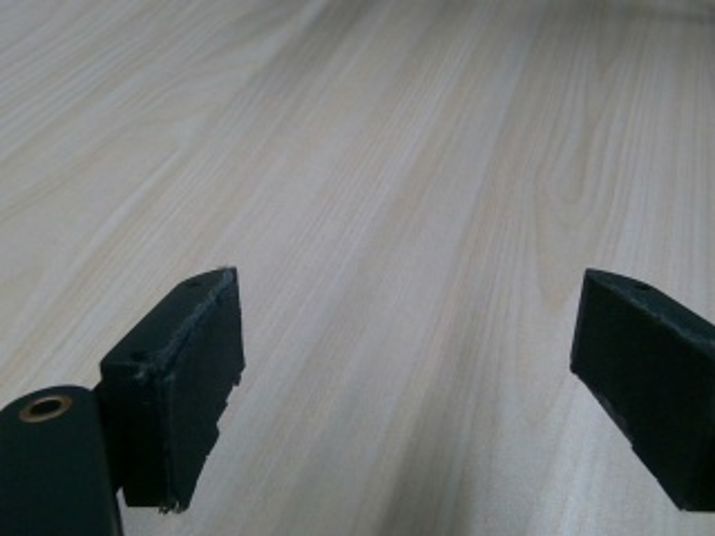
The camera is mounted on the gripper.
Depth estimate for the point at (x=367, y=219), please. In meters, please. Looks like 0.184 m.
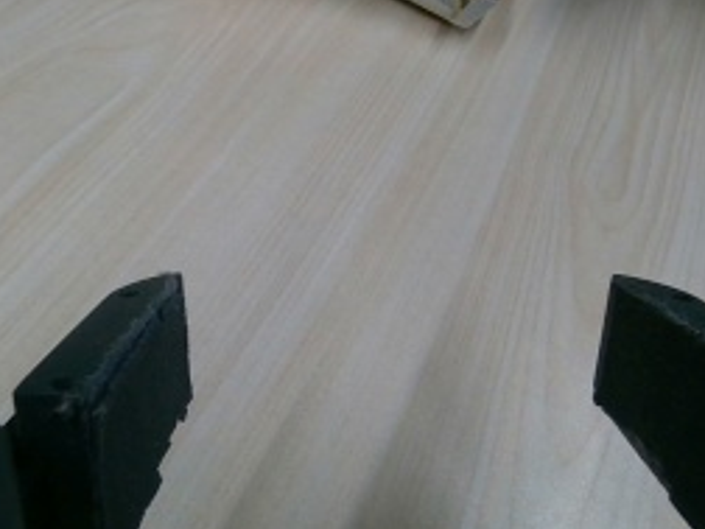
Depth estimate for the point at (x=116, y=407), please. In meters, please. Looks like 0.070 m.
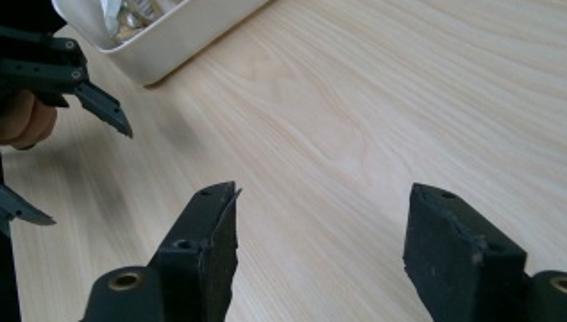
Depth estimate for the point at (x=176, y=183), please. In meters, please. Looks like 0.283 m.
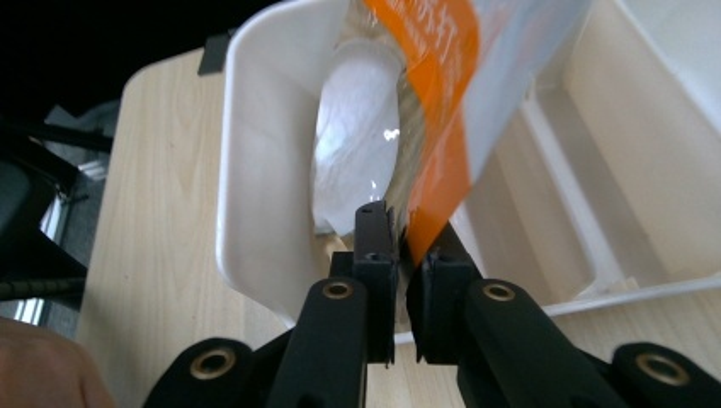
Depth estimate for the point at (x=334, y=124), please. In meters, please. Looks like 0.170 m.
